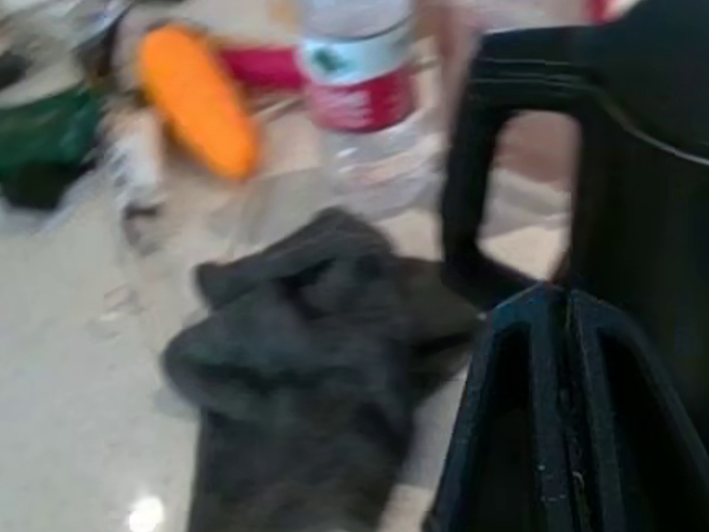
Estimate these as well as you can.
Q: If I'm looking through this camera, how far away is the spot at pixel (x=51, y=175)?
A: Somewhere near 66.9 centimetres.
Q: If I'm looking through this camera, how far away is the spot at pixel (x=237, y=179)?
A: Somewhere near 66.6 centimetres.
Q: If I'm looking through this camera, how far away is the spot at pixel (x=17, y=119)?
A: Somewhere near 72.5 centimetres.
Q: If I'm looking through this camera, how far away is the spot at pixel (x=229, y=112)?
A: Somewhere near 66.6 centimetres.
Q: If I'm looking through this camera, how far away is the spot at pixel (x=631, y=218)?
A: Somewhere near 37.7 centimetres.
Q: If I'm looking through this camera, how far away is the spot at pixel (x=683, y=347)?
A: Somewhere near 40.2 centimetres.
